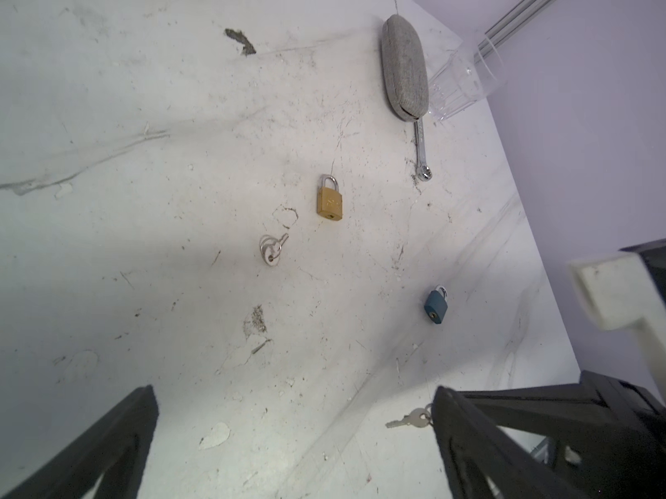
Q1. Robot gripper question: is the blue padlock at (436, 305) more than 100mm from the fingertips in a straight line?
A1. Yep.

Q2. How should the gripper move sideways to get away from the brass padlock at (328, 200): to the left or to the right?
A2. left

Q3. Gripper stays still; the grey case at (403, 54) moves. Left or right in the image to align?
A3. left

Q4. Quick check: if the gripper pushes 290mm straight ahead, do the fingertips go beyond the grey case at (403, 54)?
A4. Nope.

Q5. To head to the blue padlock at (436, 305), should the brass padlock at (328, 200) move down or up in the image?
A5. down

